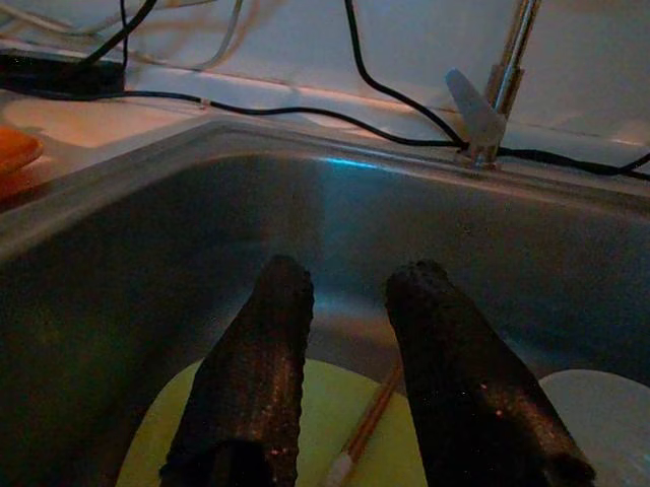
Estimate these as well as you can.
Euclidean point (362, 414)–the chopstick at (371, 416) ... 0.8 centimetres
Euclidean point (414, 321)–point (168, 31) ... 48.1 centimetres
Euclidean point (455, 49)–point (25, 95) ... 42.8 centimetres
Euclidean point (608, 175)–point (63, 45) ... 60.8 centimetres
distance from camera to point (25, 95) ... 40.5 centimetres
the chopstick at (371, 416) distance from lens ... 30.4 centimetres
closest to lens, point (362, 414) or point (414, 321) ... point (414, 321)
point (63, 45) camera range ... 46.8 centimetres
